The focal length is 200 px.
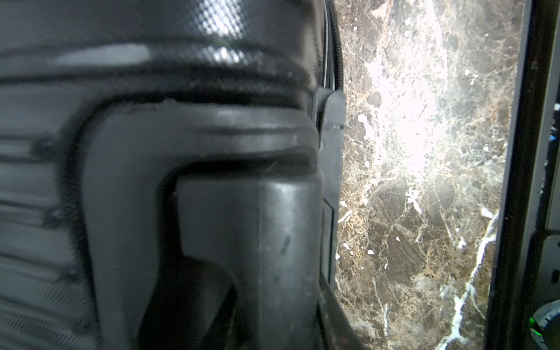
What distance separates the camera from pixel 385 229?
0.250m

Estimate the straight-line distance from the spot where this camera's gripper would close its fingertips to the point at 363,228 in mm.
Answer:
198

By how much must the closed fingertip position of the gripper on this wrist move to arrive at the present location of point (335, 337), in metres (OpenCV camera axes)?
(0.018, -0.003, -0.036)

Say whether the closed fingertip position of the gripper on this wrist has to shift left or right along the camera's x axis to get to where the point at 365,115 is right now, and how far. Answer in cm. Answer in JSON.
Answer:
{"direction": "right", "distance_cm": 10.5}

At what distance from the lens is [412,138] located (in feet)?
0.743

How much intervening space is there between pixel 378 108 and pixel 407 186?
3.75 inches

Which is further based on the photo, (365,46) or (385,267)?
(385,267)

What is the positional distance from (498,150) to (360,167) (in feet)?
0.459

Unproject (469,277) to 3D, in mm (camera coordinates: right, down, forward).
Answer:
(235, 122, 238)

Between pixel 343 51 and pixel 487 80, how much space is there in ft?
0.491

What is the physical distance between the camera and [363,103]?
0.231 m

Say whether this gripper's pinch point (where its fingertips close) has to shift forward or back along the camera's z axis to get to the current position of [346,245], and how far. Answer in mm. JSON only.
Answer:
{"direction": "forward", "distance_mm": 169}

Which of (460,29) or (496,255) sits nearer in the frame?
(460,29)

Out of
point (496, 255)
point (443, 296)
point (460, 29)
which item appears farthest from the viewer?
point (443, 296)

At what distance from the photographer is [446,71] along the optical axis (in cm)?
20.9

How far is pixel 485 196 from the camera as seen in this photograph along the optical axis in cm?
22.1

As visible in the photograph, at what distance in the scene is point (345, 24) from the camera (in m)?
0.222

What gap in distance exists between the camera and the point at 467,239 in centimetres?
23.2

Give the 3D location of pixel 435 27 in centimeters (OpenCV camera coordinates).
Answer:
(16.7, -14.0, 20.4)

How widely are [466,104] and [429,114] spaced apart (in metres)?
0.035

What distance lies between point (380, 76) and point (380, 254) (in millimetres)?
206

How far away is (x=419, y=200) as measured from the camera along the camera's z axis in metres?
0.236

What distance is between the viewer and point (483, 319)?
0.795 ft

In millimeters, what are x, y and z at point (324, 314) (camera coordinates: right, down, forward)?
(17, 46, 68)

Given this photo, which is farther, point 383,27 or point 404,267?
point 404,267

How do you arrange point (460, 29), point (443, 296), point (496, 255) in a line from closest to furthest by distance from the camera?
point (460, 29) → point (496, 255) → point (443, 296)

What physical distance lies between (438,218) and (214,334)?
276mm
